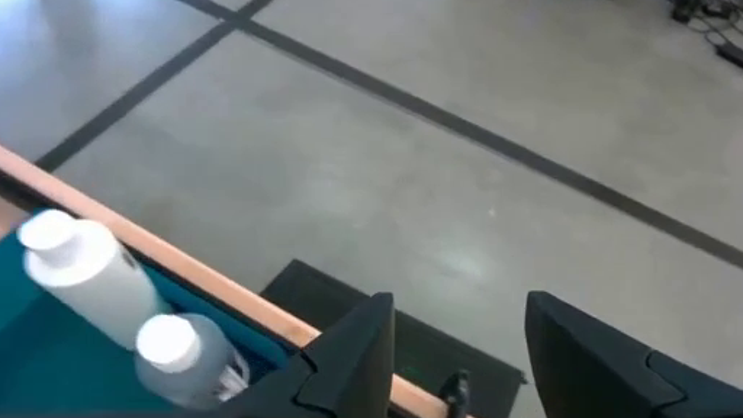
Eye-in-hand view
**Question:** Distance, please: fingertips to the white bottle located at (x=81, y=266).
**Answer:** 11 inches.

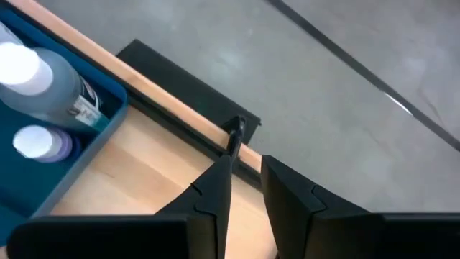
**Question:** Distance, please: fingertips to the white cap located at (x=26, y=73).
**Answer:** 6 inches.

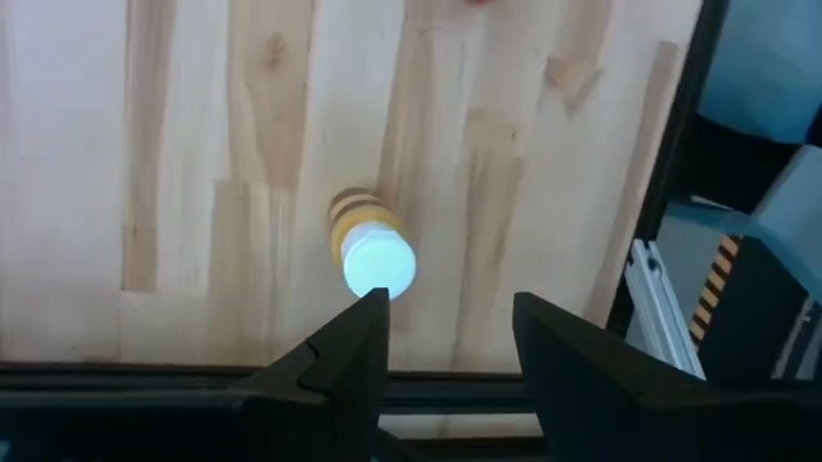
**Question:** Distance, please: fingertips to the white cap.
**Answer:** 2 inches.

